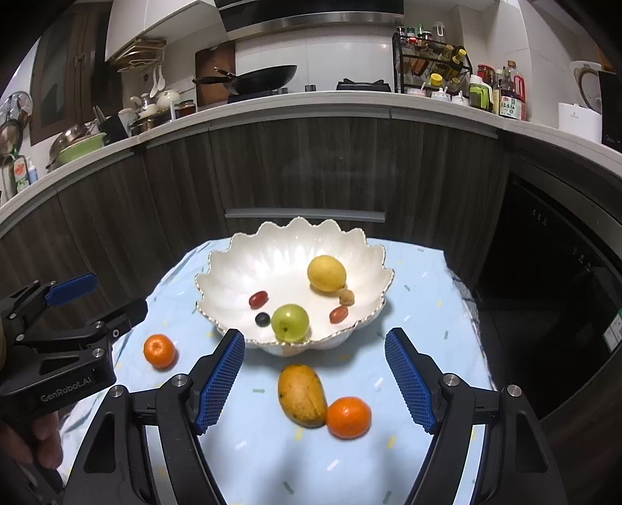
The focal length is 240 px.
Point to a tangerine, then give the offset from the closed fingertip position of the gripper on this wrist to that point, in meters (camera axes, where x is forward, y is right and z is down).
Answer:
(159, 350), offset (0.124, -0.204, 0.072)

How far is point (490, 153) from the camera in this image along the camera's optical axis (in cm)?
53.2

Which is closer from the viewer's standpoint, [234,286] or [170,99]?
[234,286]

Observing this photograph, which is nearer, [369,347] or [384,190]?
[369,347]

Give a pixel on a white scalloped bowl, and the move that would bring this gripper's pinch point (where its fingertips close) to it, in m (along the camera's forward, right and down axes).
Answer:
(237,272), offset (0.268, -0.134, -0.029)

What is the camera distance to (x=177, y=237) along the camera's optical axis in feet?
3.175

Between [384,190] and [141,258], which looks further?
[141,258]

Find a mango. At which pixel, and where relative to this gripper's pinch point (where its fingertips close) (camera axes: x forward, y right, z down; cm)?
(302, 394), offset (8.8, -1.4, 9.1)

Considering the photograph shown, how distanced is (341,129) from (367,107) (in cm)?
10.2

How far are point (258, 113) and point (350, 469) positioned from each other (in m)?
0.831

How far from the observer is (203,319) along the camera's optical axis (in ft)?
1.113

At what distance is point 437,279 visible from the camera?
1.249 feet

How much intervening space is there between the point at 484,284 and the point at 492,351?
0.251 meters

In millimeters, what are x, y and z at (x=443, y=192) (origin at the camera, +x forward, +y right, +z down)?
(654, 406, -237)

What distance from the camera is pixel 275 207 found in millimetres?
804

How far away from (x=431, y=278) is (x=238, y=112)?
69.4 centimetres

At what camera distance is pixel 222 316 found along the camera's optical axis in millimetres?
309

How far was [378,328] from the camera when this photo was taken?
0.317m

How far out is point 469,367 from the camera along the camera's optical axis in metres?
0.239

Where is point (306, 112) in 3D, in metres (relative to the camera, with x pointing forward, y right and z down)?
(0.594, -0.025, -0.454)
